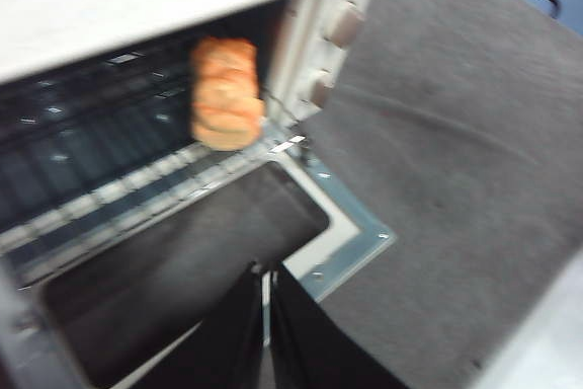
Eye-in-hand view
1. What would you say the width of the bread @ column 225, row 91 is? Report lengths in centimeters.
roughly 5.4 centimeters
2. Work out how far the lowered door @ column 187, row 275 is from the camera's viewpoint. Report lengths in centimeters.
38.7 centimeters, roughly.
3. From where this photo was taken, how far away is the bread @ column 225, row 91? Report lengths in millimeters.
Somewhere near 361 millimeters.
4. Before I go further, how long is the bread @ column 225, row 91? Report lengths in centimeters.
My estimate is 9.8 centimeters.
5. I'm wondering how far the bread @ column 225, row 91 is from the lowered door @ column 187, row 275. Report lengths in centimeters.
The distance is about 15.7 centimeters.
